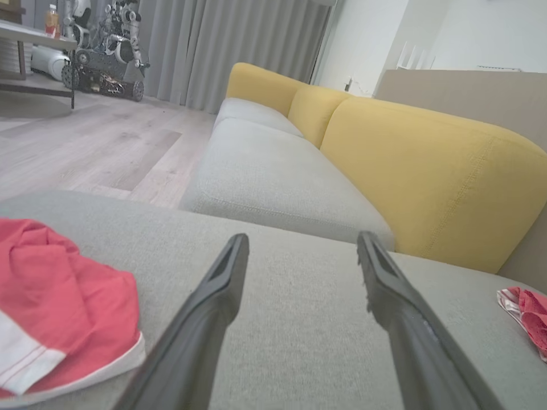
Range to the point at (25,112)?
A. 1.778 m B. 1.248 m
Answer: A. 1.778 m
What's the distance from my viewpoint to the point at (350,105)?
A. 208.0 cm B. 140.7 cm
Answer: B. 140.7 cm
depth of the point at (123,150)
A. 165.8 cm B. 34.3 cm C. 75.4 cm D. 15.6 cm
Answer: A. 165.8 cm
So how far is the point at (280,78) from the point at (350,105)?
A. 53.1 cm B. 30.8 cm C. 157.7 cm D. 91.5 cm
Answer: C. 157.7 cm
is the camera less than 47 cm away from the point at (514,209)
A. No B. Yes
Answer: A. No
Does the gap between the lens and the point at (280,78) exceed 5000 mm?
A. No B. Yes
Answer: A. No
